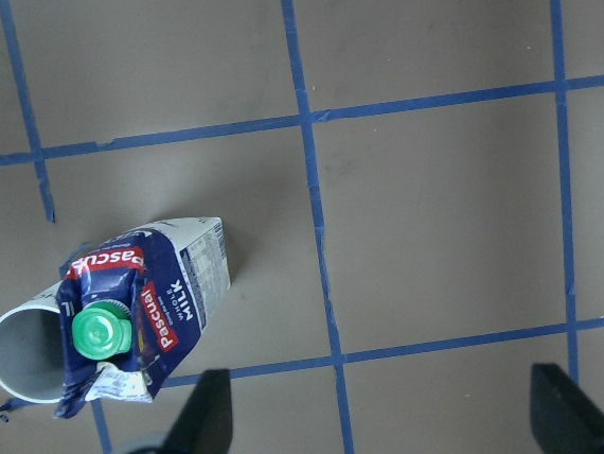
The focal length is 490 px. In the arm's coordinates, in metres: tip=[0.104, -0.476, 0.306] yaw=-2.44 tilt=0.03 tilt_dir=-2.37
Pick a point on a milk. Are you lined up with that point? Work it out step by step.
Milk: pixel (143, 311)
Going straight down, the gripper lands at: (345, 225)
Error right in the image: about -0.127 m
Error up in the image: about -0.022 m
Image right, in the arm's axes = (cos(yaw), sin(yaw)) = (cos(-2.44), sin(-2.44)) = (-0.764, -0.645)
Image up, in the arm's axes = (-sin(yaw), cos(yaw)) = (0.645, -0.764)
Move = error right * image right + error up * image up = -0.127 * (-0.764, -0.645) + (-0.022) * (0.645, -0.764) = (0.083, 0.099) m
Goal = tip + move = (0.104, -0.476) + (0.083, 0.099) = (0.187, -0.377) m
Length of the move = sqrt(0.083^2 + 0.099^2) = 0.129 m
Lined up (within 0.02 m)? 0.129 >= 0.02, so no
